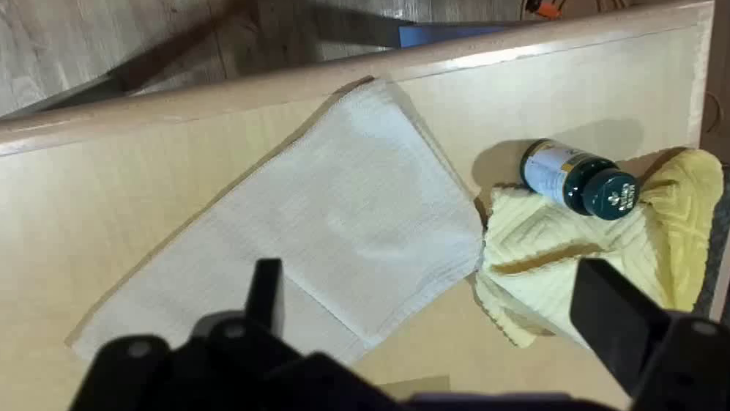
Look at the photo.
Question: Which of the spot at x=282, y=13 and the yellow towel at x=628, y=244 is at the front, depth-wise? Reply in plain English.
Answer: The yellow towel at x=628, y=244 is closest.

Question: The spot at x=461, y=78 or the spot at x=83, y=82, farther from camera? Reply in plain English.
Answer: The spot at x=83, y=82, by depth.

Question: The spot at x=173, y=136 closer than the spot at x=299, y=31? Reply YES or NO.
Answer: YES

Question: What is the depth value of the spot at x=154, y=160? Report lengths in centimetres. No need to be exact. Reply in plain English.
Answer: 44 cm from the camera.

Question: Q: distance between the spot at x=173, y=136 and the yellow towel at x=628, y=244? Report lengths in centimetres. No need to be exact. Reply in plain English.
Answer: Around 41 cm, point to point.

